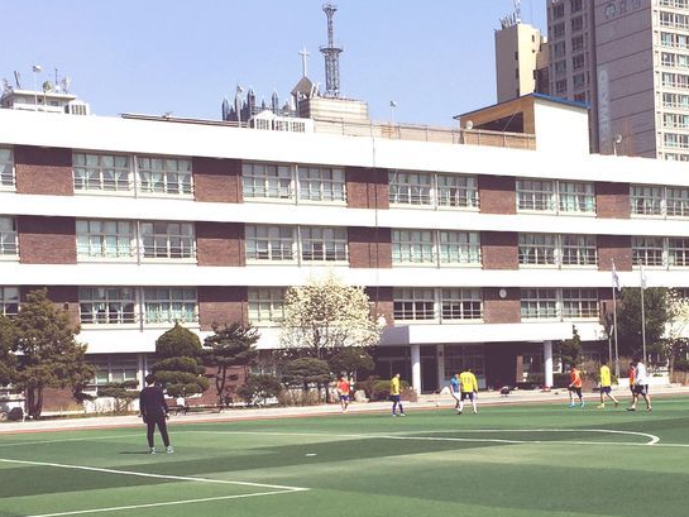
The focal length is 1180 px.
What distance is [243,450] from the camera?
97.0 ft

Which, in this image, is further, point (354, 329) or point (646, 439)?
point (354, 329)

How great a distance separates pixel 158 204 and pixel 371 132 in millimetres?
16001

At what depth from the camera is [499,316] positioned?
78.3m

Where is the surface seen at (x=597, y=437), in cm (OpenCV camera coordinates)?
(617, 437, 2821)

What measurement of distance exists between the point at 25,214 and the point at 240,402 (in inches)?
590

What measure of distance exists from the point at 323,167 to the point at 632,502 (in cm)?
5986

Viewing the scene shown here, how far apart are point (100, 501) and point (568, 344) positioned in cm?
6158

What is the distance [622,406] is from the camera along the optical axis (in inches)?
1836

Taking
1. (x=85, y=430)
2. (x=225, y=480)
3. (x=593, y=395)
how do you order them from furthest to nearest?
(x=593, y=395) → (x=85, y=430) → (x=225, y=480)

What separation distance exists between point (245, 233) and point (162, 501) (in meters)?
53.2

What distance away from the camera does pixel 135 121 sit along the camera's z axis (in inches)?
2690

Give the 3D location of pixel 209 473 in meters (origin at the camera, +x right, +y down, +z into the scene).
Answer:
(-2.67, 4.27, 23.51)

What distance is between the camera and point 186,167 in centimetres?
7043

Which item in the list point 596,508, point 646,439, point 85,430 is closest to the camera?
point 596,508

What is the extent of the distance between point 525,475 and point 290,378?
4434cm

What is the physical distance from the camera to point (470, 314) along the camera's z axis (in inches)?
3056

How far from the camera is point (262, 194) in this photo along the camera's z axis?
238ft

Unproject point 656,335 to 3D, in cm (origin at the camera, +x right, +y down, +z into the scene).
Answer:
(2036, 498, 7556)

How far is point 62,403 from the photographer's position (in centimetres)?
6179

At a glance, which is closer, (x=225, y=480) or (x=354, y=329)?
(x=225, y=480)

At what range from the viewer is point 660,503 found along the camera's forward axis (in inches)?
600

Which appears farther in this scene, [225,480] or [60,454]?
[60,454]
